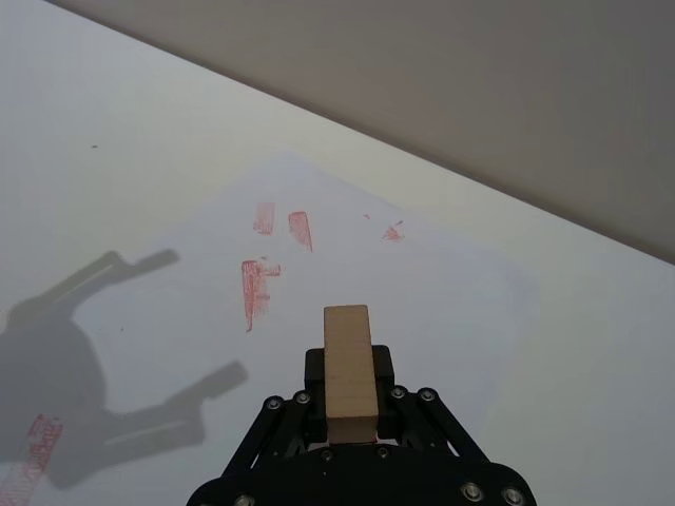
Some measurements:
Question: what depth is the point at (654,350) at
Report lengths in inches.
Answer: 9.5

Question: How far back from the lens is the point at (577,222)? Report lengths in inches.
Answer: 12.2

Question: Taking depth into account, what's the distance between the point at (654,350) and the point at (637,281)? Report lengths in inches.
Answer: 2.0

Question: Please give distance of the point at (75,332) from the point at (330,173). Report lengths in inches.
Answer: 7.5

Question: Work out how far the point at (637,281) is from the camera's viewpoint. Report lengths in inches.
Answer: 10.7

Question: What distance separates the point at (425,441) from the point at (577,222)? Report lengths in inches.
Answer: 9.8

